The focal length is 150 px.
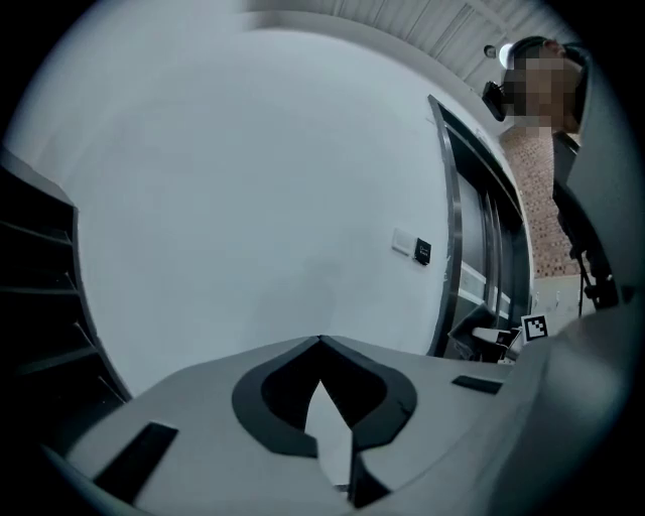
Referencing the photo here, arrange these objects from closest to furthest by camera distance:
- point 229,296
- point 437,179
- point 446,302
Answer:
1. point 229,296
2. point 446,302
3. point 437,179

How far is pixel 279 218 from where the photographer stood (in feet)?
1.31

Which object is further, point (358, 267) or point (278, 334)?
point (358, 267)

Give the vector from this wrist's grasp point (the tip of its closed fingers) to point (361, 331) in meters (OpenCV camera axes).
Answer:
(0.105, 0.159, 0.273)

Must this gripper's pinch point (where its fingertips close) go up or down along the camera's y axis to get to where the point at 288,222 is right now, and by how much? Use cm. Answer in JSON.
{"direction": "up", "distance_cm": 13.9}

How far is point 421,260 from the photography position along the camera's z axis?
0.51 m

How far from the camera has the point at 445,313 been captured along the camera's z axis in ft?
1.64

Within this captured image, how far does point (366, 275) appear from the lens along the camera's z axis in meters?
0.43

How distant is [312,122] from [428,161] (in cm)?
74.3

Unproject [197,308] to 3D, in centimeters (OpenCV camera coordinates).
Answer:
(-28.7, 12.9, 28.7)

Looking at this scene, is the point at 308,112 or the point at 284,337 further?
the point at 308,112

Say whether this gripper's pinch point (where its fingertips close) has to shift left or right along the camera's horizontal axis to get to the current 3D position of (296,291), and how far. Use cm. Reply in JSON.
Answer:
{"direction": "left", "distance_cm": 6.5}

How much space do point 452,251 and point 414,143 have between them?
28.30 inches

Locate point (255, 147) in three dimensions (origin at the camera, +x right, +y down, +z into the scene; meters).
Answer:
(-0.221, -0.365, 0.438)

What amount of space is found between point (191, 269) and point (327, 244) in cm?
35.4

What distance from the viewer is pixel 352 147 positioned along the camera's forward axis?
0.56m

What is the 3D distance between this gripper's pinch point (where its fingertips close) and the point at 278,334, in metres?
0.28

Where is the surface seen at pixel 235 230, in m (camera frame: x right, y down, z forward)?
(-0.217, -0.060, 0.359)

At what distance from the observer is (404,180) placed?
608 millimetres

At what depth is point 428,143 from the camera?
2.755ft

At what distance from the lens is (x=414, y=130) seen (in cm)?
82.6

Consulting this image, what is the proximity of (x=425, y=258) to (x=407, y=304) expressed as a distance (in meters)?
0.20

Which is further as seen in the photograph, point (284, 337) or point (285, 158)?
point (285, 158)

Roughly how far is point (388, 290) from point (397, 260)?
11.1 centimetres

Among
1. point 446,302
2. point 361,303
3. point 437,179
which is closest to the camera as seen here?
point 361,303

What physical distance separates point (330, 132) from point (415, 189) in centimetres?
46.9

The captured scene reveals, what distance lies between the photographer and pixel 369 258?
447 millimetres
